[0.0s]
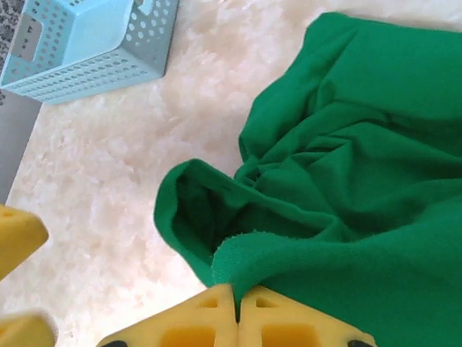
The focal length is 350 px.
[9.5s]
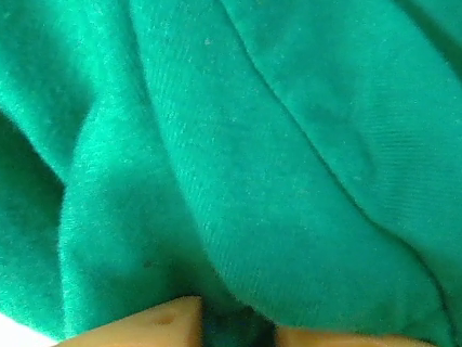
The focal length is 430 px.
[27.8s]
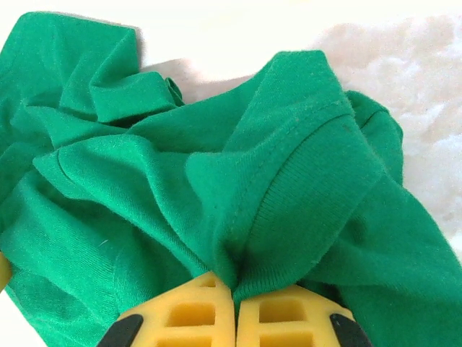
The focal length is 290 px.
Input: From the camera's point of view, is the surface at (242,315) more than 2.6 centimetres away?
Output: yes
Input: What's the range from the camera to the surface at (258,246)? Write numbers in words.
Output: nine centimetres
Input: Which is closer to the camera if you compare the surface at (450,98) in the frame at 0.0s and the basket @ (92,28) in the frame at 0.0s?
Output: the surface at (450,98) in the frame at 0.0s
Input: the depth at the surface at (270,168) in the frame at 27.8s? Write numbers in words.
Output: eight centimetres
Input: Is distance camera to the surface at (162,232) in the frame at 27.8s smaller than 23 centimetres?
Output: yes
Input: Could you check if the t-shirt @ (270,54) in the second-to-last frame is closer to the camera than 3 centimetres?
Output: no
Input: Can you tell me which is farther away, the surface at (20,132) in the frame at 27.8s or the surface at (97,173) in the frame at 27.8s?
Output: the surface at (20,132) in the frame at 27.8s
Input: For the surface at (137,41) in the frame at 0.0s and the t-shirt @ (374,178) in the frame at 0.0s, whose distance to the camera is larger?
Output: the surface at (137,41) in the frame at 0.0s
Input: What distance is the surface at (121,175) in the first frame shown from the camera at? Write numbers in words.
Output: forty-five centimetres
